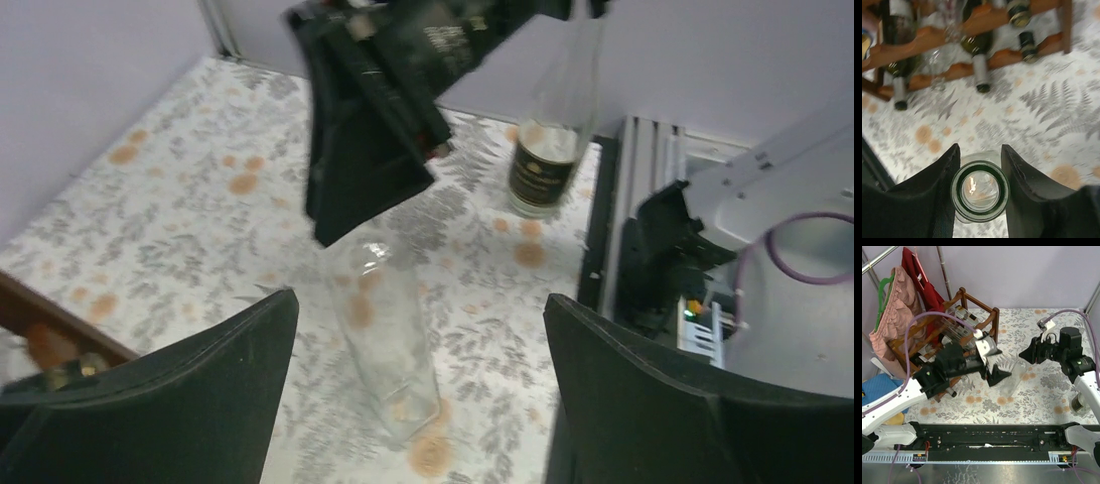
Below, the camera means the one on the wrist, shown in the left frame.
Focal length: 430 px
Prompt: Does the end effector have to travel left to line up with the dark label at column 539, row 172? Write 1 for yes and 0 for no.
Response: 0

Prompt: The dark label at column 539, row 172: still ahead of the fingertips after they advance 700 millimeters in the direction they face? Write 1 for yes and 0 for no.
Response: 0

